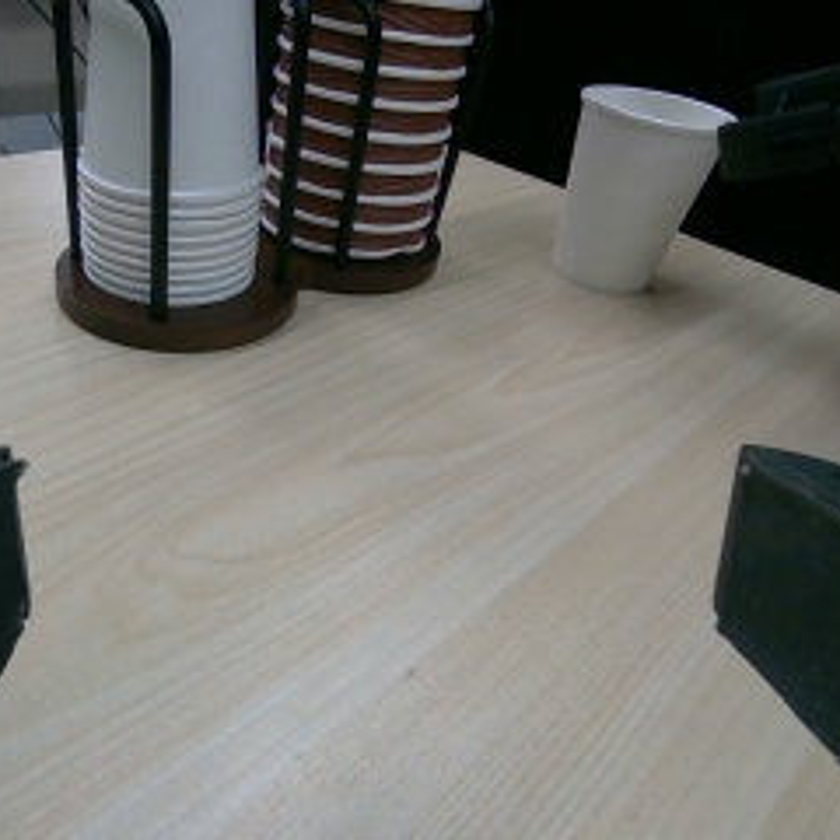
From one end to the other, the white paper cup at (635, 187) is roughly 106 mm.
Measured across, the white paper cup at (635, 187) comes to 60 mm.
Relative to the camera, the white paper cup at (635, 187) sits at a depth of 366 mm.
